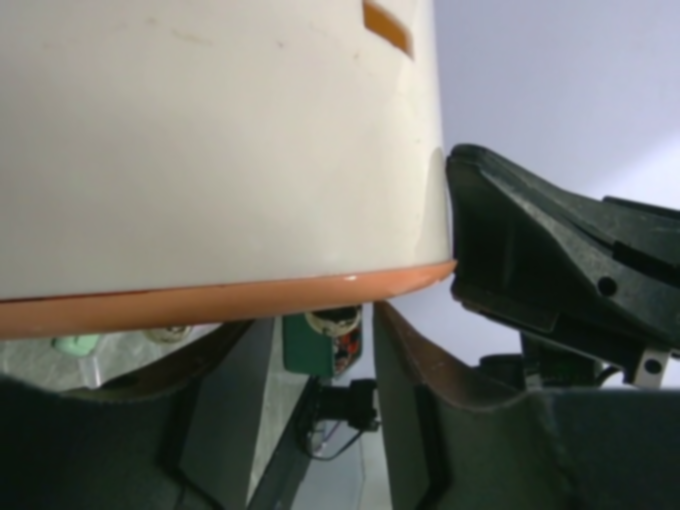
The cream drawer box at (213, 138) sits 6.6 centimetres from the camera.
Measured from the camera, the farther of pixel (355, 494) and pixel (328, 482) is pixel (355, 494).
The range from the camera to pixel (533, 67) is 76.5 centimetres.
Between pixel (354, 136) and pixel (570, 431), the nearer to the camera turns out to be pixel (570, 431).
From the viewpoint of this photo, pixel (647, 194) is 77.6 centimetres away.
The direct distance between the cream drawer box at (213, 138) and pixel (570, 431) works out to 6.1 centimetres.
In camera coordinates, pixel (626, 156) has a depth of 76.7 centimetres.
